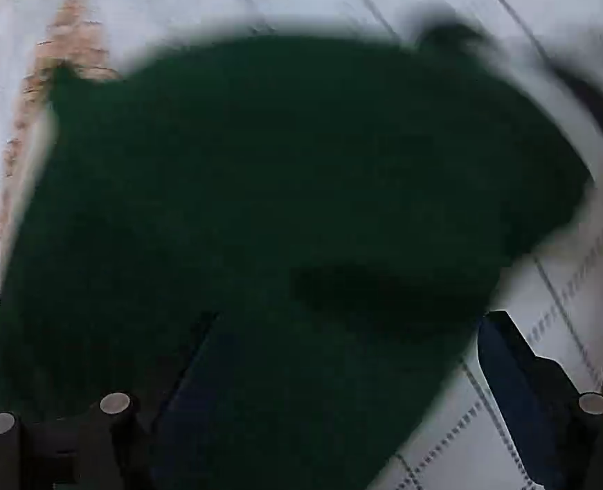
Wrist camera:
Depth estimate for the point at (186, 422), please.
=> About 9.0 cm.
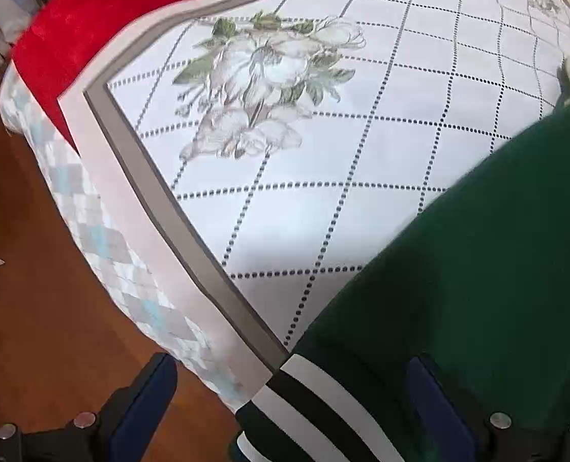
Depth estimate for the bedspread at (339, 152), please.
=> About 20.8 cm.
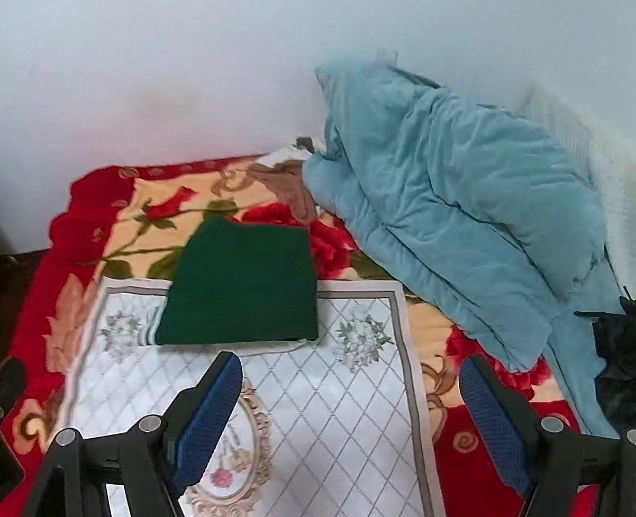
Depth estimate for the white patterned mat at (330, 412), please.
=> About 71.3 cm.
